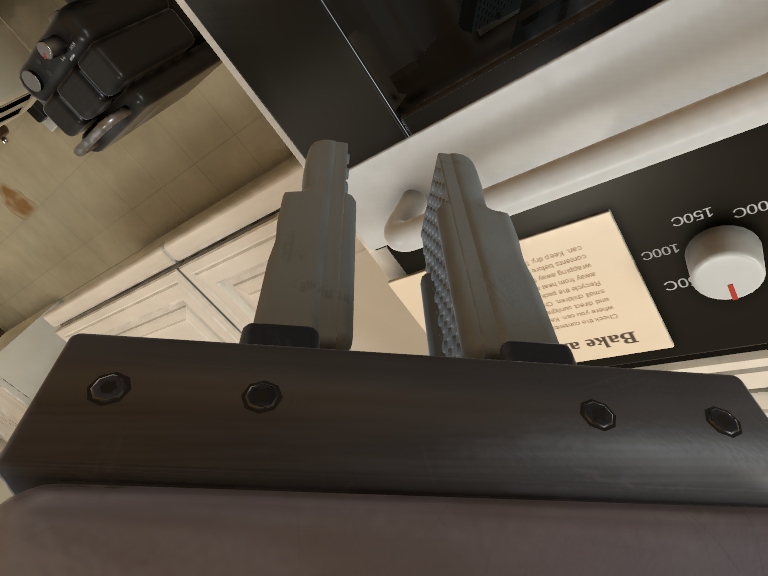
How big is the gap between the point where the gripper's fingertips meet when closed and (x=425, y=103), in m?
0.091

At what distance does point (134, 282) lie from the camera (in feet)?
3.013

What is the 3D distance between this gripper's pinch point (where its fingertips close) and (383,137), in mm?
99

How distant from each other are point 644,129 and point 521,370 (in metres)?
0.128

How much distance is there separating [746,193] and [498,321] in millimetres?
184

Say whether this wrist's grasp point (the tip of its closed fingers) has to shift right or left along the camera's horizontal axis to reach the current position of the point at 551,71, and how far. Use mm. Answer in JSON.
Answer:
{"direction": "right", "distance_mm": 64}

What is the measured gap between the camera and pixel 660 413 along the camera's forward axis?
68 millimetres

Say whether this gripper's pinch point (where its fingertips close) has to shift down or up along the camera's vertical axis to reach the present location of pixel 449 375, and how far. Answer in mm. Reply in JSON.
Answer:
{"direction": "down", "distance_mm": 41}

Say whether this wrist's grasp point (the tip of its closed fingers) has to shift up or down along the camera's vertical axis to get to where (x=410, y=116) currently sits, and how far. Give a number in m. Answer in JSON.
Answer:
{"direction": "up", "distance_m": 0.048}

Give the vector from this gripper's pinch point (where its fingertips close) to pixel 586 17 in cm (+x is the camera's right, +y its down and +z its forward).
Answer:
(7.2, -6.8, 3.0)

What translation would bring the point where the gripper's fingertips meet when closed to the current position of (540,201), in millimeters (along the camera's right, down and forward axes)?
(57, -3, 36)

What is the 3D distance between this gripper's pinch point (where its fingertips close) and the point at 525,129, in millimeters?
94

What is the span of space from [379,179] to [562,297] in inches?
4.67

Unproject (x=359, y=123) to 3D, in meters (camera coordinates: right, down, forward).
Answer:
(-0.012, -0.078, 0.240)

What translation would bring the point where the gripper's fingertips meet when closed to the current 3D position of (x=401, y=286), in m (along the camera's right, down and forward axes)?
(0.010, 0.028, 0.163)

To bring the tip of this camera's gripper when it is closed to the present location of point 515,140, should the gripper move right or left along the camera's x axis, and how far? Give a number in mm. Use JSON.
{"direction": "right", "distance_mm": 56}

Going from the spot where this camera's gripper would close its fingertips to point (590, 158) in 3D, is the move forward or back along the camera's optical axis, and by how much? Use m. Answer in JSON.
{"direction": "forward", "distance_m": 0.021}

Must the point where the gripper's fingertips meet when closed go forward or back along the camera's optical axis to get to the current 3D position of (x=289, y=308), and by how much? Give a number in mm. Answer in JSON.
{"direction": "back", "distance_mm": 64}

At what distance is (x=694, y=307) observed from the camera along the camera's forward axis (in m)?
0.257

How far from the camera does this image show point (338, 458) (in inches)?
2.24
